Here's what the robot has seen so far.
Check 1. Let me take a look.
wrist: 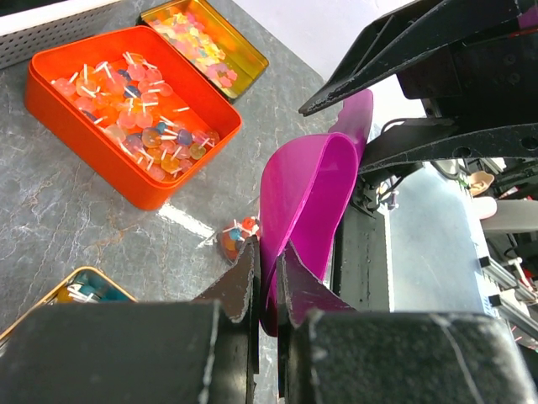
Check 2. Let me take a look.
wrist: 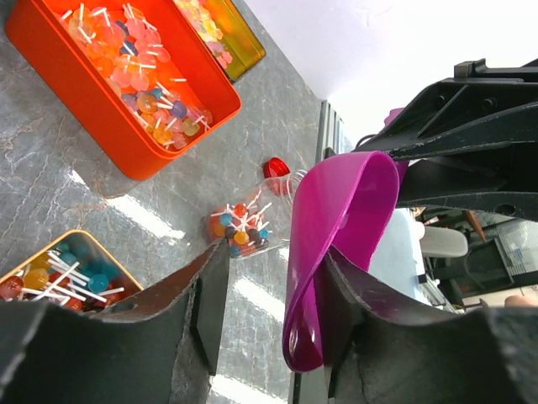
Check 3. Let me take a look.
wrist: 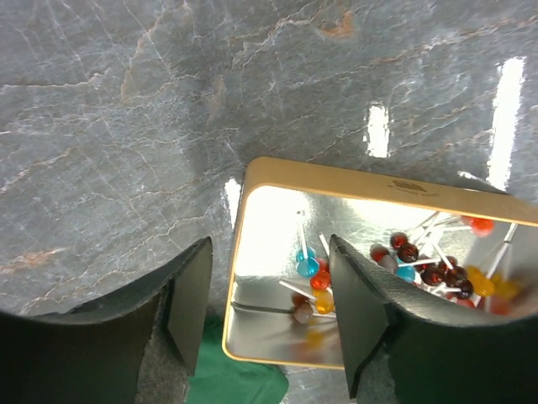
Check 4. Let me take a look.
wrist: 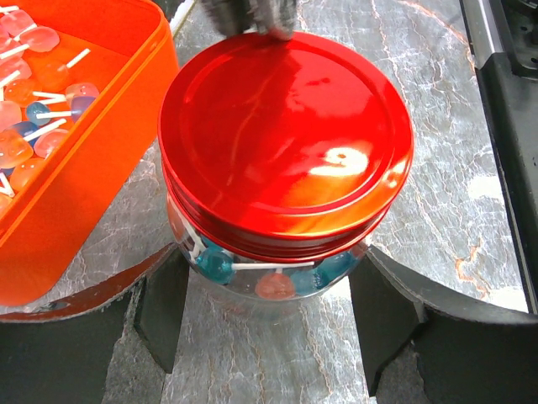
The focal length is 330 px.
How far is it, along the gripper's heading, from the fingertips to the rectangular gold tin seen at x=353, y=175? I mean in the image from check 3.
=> The rectangular gold tin seen at x=353, y=175 is 57 mm ahead.
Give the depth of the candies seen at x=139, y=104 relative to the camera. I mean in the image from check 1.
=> 424 mm from the camera.
